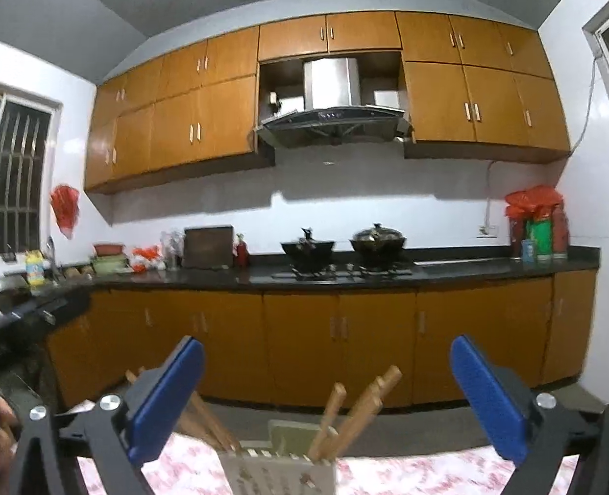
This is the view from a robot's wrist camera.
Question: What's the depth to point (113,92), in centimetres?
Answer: 194.7cm.

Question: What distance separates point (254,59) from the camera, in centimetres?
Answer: 168.5cm.

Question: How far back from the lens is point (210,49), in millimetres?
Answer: 1744mm.

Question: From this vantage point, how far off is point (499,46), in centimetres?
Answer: 135.5cm.

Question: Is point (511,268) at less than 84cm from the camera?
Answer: Nope.

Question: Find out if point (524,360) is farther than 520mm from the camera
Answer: Yep.

